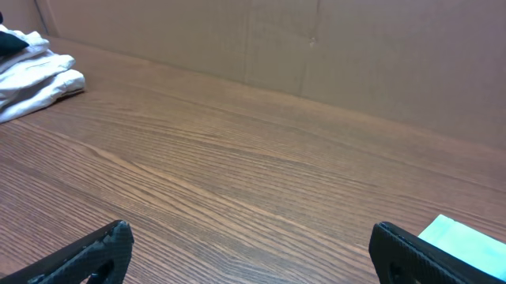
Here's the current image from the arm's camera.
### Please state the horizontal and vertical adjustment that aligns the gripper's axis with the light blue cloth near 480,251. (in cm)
right by 27.0 and down by 17.2

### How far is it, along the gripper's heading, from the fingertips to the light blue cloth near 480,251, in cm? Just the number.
14.9

